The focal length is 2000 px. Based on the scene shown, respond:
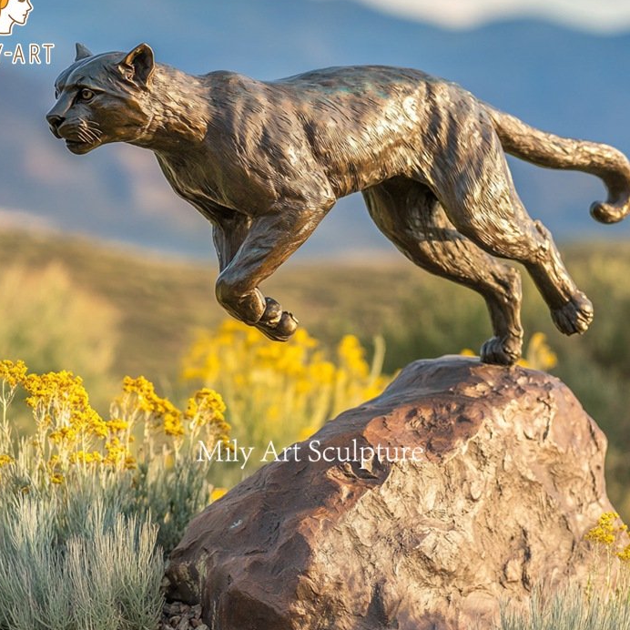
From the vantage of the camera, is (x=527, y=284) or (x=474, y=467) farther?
(x=527, y=284)

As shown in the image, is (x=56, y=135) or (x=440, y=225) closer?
(x=56, y=135)

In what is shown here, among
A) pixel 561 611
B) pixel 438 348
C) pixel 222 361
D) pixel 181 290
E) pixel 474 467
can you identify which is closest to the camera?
pixel 561 611

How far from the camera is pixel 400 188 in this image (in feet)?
26.9

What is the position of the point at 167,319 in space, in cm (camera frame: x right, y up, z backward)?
(-286, -8, -3871)

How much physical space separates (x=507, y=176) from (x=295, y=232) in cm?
142

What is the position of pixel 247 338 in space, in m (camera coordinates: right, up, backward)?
(-0.49, -0.17, -14.40)

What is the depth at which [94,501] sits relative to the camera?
26.3 ft

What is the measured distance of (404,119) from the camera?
7610mm

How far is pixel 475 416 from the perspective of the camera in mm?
7980

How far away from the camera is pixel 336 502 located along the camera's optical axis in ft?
23.9

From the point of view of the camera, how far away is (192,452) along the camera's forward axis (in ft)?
29.8

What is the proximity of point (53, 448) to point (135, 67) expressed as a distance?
4.63 m

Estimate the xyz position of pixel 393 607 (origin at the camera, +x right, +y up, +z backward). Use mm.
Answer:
(278, -1035, -7070)

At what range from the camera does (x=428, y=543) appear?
7321 mm

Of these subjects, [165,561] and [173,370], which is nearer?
[165,561]

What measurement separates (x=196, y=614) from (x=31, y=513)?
29.9 inches

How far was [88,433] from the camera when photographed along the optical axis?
342 inches

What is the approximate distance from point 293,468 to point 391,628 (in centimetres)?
99

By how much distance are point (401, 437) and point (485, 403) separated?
1.63 feet

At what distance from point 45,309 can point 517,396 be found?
35.8 feet

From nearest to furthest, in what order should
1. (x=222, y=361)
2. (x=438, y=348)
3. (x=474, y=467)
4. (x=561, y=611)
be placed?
1. (x=561, y=611)
2. (x=474, y=467)
3. (x=222, y=361)
4. (x=438, y=348)

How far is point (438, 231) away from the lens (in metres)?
8.35
